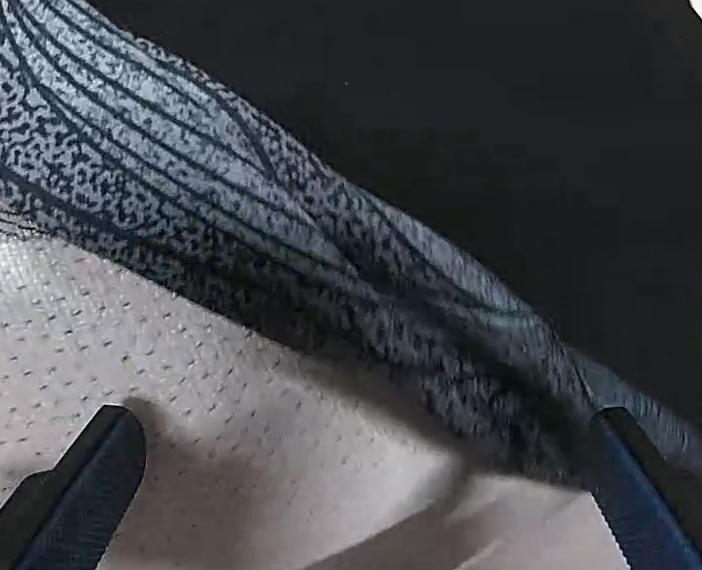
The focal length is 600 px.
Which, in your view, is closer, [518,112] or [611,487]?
[611,487]

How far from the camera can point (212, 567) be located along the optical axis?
12.5 cm

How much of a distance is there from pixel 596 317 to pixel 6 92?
0.514 feet

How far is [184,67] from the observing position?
0.362 ft

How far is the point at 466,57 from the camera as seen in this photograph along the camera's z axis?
0.459 feet

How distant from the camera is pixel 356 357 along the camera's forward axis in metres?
0.130

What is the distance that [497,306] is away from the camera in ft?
0.445

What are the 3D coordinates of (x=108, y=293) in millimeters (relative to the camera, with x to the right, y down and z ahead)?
(-48, 2, 113)

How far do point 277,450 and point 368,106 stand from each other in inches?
3.14

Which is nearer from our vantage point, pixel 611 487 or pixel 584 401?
pixel 611 487

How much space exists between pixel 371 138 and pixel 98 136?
0.060m

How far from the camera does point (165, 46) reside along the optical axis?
116mm

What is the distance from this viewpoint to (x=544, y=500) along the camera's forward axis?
0.525ft

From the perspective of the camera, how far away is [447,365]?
13.6cm

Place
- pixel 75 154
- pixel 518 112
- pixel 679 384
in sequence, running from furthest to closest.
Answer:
1. pixel 679 384
2. pixel 518 112
3. pixel 75 154

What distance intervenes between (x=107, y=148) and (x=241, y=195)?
28 millimetres

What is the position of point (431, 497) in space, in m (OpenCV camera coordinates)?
(0.020, 0.054, 0.143)

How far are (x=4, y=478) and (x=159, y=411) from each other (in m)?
0.038

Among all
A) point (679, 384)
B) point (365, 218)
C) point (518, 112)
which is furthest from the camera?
point (679, 384)

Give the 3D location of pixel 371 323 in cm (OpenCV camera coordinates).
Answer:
(0.4, 0.8, 12.9)

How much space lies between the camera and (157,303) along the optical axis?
0.116 metres

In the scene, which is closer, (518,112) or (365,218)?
(365,218)
